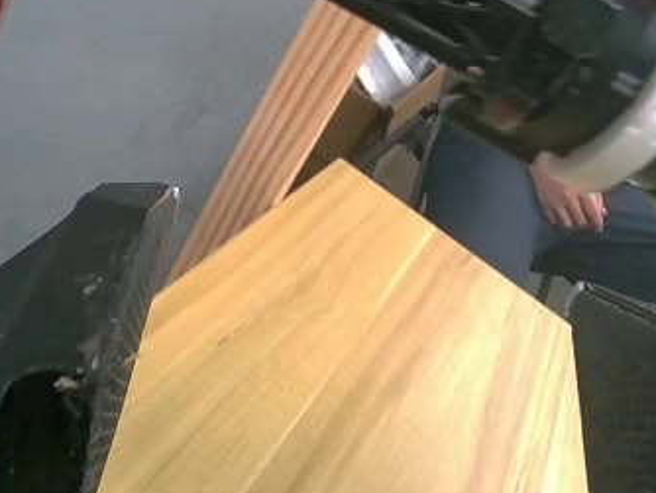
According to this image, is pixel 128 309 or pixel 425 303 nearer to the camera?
pixel 128 309

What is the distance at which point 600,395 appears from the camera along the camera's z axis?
3.73 inches

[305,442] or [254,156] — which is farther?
[254,156]

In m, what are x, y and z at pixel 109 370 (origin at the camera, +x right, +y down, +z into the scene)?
(-0.019, 0.011, 0.067)

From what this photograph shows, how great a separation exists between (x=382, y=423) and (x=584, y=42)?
27.2 cm

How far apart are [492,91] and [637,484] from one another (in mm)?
102

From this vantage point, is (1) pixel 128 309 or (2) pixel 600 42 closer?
(1) pixel 128 309

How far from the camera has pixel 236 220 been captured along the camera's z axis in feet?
1.85

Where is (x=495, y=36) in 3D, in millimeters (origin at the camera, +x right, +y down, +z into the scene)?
(34, -43, 156)

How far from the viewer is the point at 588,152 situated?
0.571 ft

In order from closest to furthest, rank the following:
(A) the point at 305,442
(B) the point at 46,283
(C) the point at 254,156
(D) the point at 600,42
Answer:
1. (B) the point at 46,283
2. (D) the point at 600,42
3. (A) the point at 305,442
4. (C) the point at 254,156

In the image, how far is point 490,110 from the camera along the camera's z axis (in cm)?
17.1

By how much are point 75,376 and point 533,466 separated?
15.29 inches

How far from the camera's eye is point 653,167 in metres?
0.18

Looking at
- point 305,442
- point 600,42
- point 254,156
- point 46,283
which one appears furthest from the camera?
point 254,156

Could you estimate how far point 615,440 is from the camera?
8.9cm

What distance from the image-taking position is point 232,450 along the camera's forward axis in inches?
14.00

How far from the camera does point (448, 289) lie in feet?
1.66

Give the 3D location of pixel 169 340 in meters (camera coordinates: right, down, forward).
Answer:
(-0.082, 0.049, 0.403)

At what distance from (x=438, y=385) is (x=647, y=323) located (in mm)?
349

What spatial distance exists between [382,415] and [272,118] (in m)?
0.22

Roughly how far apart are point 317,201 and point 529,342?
0.17 meters

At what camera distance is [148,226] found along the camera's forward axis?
0.08 m
